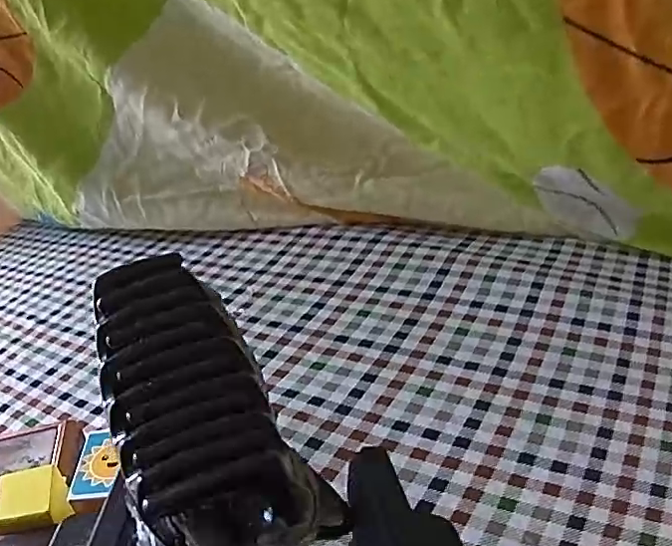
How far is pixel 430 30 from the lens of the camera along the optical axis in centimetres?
29.7

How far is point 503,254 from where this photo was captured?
0.364 m

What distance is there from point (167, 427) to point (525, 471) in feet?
0.552

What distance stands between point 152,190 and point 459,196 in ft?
0.715

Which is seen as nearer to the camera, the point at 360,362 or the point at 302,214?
the point at 360,362

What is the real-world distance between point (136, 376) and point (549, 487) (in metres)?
0.169

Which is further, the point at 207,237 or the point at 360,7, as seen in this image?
the point at 207,237

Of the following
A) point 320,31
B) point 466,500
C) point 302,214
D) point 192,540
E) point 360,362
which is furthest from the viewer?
point 302,214

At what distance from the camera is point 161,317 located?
0.370 ft

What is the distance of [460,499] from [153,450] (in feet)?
0.503

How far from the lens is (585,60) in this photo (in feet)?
0.882

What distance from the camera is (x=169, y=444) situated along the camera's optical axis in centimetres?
9.2

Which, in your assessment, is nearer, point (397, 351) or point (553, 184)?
point (397, 351)

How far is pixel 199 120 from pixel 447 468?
0.281 meters

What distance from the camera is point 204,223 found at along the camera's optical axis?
43.9 cm

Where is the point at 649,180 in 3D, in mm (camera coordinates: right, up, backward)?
(164, 49, -286)

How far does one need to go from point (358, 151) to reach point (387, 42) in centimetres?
8.2

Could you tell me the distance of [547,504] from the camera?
203 mm

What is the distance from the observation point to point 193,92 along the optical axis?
39.0cm

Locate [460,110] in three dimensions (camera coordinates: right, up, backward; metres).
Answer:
(0.069, 0.088, -0.320)

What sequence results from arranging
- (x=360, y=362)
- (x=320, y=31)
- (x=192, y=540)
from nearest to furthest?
(x=192, y=540) < (x=360, y=362) < (x=320, y=31)

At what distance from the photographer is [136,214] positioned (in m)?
0.443

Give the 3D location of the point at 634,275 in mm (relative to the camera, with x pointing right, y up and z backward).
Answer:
(174, 0, -326)
